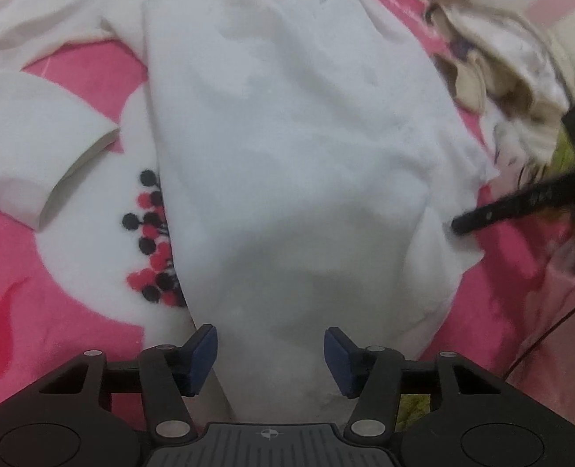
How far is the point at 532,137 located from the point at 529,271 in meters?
0.365

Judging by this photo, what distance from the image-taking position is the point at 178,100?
172 mm

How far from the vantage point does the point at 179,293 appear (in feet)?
0.476

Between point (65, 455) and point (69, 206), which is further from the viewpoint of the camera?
point (69, 206)

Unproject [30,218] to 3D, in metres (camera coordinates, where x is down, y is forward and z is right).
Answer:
(-0.009, 0.116, -0.115)

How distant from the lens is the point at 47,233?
0.124 m

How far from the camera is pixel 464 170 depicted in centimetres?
30.4

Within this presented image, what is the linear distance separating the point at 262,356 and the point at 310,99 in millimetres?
176

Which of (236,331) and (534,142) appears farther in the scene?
(534,142)

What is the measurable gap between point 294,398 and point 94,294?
0.351 feet

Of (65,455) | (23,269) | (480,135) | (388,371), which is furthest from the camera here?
(480,135)

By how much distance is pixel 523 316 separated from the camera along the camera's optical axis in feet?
0.958

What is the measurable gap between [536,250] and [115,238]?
1.586 ft

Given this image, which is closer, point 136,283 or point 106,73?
point 136,283

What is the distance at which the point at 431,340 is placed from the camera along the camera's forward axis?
209 mm

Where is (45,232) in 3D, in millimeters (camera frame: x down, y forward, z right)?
(-3, 124, -111)

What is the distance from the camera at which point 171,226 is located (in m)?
0.149

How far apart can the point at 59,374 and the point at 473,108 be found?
1.821 feet

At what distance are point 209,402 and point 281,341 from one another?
46 mm

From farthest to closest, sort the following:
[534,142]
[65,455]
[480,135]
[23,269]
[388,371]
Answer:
[534,142], [480,135], [23,269], [388,371], [65,455]

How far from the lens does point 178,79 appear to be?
0.176m

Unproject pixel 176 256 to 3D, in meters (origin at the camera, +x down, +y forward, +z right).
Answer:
(0.010, 0.145, -0.051)

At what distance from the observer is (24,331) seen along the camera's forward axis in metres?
0.104
